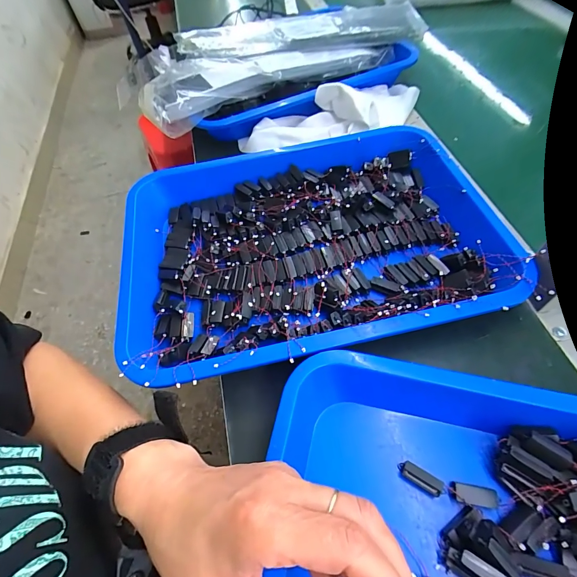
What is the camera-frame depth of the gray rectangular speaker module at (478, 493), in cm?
23.8
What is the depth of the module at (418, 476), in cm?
24.7
